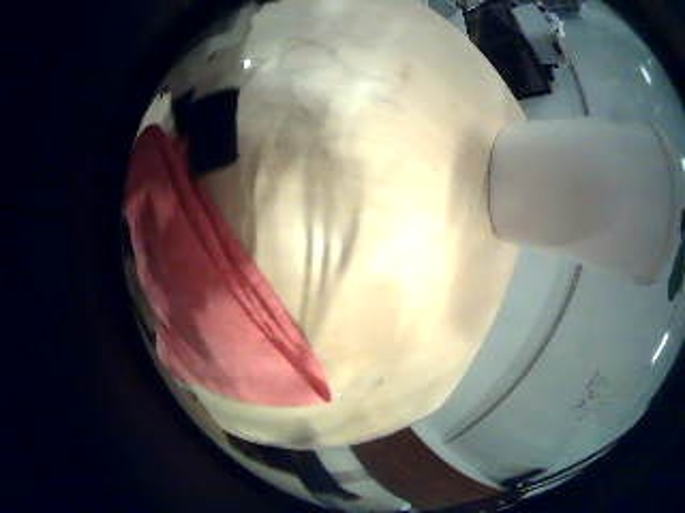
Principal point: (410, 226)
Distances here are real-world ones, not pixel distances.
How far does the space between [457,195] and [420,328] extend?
0.136m

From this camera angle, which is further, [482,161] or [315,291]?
[482,161]

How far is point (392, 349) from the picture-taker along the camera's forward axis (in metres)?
0.132

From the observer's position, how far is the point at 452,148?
12.5 centimetres

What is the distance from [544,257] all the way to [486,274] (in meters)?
0.563

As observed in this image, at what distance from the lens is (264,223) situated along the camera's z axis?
63 mm

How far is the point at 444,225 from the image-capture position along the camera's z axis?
13.6 cm

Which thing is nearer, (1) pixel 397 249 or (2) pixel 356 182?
(2) pixel 356 182

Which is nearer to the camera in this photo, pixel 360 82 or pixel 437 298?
pixel 360 82

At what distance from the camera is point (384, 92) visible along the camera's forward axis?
0.273 feet

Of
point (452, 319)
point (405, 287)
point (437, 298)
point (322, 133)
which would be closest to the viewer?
point (322, 133)

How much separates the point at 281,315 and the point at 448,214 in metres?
0.143

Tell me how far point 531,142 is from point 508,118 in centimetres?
9.0

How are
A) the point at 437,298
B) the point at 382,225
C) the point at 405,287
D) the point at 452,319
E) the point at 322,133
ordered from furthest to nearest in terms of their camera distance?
the point at 452,319, the point at 437,298, the point at 405,287, the point at 382,225, the point at 322,133

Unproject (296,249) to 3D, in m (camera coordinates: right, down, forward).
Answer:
(-0.062, 0.013, 0.075)

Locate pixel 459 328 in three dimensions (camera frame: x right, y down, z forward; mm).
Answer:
(68, 144, 197)

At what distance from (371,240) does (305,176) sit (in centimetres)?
5.4

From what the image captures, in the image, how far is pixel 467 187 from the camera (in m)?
0.145

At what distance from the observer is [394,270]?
11.5 centimetres

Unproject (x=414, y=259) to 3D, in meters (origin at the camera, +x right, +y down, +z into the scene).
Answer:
(0.002, 0.027, 0.124)

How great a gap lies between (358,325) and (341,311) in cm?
2.2

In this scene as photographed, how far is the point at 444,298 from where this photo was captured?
0.158 meters

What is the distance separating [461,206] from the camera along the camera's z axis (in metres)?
0.144
